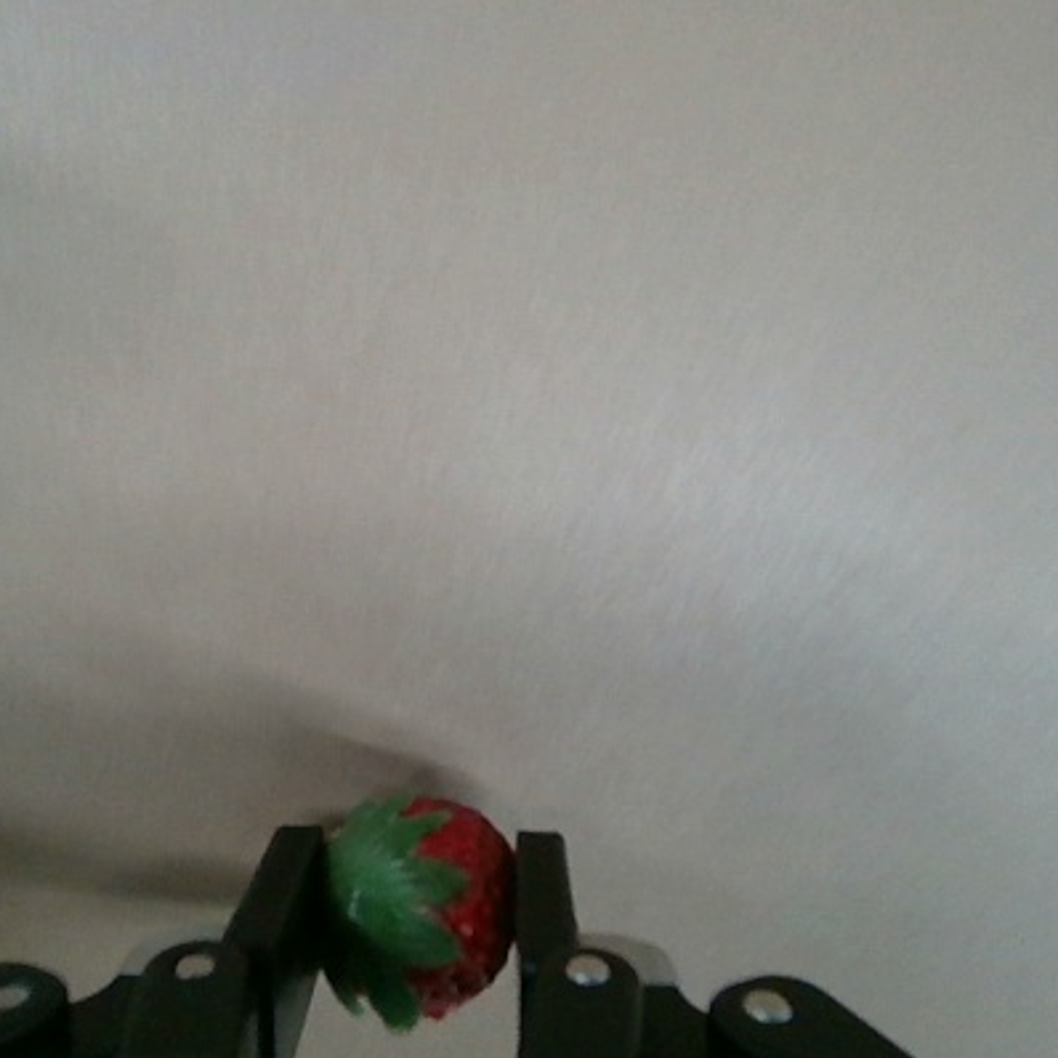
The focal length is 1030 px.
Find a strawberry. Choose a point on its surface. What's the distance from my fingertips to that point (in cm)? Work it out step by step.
Where the fingertips would meet: pixel (416, 929), depth ≈ 16.4 cm
Strawberry: pixel (423, 873), depth ≈ 14.0 cm
Ahead = object depth − fingertip depth = 14.0 − 16.4 = -2.4 cm
Right of the fingertips ≈ 0.3 cm
Down from the fingertips ≈ -1.7 cm
Total distance = √(ahead² + right² + down²) = √((-2.4)² + 0.3² + (-1.7)²) = 3.0 cm
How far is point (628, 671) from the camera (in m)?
0.17
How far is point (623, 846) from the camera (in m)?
0.17
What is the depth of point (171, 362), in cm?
14.8
